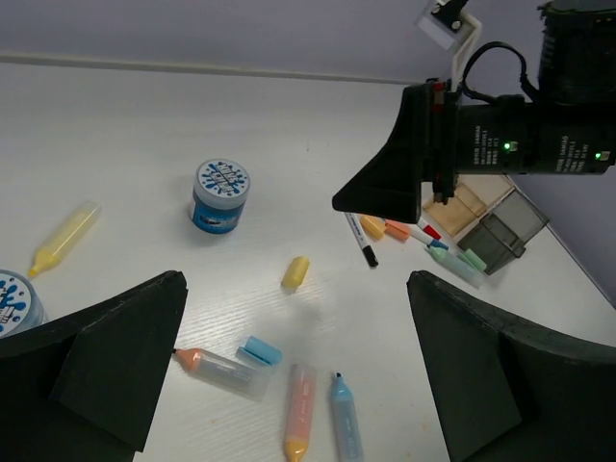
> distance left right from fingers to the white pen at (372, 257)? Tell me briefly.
Roughly 9.5 centimetres to the right.
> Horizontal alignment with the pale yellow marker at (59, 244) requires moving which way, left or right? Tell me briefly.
Left!
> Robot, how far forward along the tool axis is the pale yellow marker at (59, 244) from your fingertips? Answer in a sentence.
That'd be 15.3 centimetres.
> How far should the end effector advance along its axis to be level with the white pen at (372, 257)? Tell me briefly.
The white pen at (372, 257): 23.1 centimetres.
